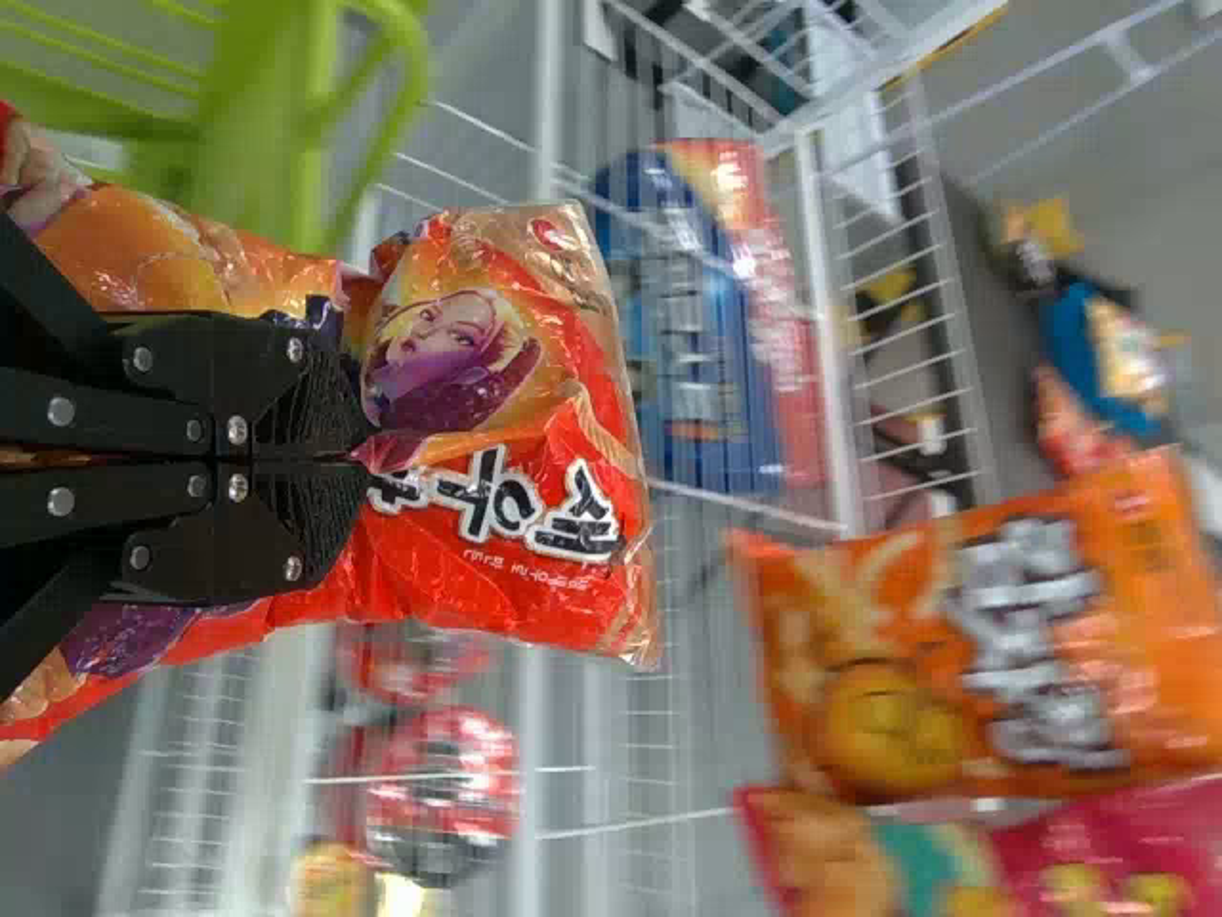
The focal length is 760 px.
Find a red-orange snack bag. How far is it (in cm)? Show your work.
Pixel: (1020, 648)
Endpoints: (962, 514), (1018, 793)
Span in pixels = √((1018 - 962)² + (793 - 514)²) = 285 px
True span ≈ 13.4 cm
Distance from the camera = focal length · true span / span in pixels = 760 · 13.4 / 285 = 35.7 cm
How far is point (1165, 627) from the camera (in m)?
0.328
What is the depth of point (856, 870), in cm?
33.8
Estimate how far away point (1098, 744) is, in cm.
32.9
